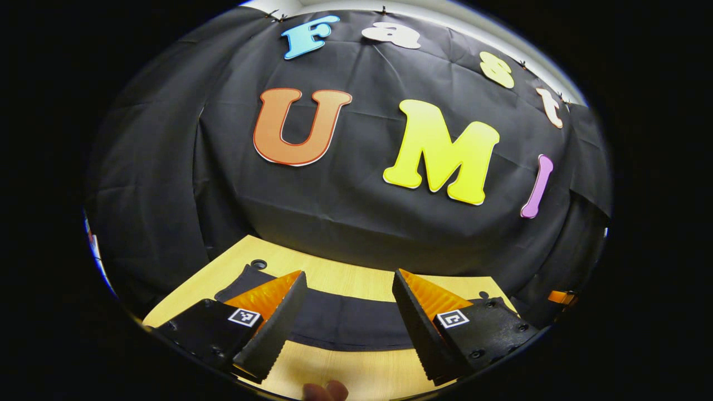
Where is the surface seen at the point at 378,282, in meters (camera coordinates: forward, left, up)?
(0.535, -0.077, -0.292)

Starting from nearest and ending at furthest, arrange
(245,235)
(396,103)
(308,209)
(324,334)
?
(324,334) < (396,103) < (308,209) < (245,235)

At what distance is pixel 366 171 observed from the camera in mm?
469

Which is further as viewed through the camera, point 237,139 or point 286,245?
point 286,245

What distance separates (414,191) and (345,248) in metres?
0.292

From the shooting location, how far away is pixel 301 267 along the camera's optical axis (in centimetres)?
51.7

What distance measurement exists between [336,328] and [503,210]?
67.6 cm

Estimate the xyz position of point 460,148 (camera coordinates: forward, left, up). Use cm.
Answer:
(42.9, -30.6, 18.3)

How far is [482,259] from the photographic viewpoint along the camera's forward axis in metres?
0.567

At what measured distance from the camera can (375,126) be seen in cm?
43.4

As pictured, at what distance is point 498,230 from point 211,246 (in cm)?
123.7

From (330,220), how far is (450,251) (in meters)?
0.440

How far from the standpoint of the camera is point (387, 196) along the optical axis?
19.15 inches

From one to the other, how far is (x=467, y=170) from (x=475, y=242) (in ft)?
1.005

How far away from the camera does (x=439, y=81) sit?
0.364 meters

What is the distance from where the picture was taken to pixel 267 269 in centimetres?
45.9

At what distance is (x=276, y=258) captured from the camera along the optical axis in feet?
1.721

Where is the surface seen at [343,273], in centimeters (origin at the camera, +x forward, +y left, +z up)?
(54.3, 3.9, -25.6)

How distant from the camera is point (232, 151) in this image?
0.473 metres

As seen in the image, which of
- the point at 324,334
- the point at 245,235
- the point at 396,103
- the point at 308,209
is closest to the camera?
the point at 324,334

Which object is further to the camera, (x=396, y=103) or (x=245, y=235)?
(x=245, y=235)

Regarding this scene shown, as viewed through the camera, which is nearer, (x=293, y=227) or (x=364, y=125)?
(x=364, y=125)

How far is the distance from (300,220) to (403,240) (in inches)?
12.83
